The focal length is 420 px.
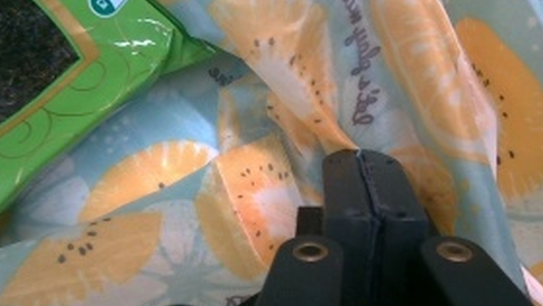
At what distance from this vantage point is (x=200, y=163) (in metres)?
0.100

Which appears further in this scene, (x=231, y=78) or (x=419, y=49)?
(x=231, y=78)

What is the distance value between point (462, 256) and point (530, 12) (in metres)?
0.053

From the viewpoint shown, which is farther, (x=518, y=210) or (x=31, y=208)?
(x=31, y=208)

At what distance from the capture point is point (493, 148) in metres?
0.079

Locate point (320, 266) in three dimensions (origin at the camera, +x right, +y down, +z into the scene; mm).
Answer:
(7, 17, 62)

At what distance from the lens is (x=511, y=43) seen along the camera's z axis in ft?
0.276

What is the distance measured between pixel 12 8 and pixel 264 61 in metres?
0.066

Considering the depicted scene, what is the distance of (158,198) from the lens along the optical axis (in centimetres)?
9.3

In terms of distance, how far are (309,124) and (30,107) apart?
0.063 metres

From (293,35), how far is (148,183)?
0.175ft

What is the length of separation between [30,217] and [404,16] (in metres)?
0.100

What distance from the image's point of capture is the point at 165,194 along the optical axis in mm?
95

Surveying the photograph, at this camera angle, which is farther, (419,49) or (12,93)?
(12,93)

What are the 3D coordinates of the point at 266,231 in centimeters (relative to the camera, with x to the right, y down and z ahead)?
(-0.1, 1.6, 8.8)

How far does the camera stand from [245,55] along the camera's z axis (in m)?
0.088

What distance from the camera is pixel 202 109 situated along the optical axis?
103mm

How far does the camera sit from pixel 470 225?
78mm

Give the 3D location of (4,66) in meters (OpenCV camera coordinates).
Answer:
(-0.061, -0.020, 0.105)

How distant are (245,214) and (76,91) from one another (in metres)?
0.048

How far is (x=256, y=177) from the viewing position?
9.3 centimetres
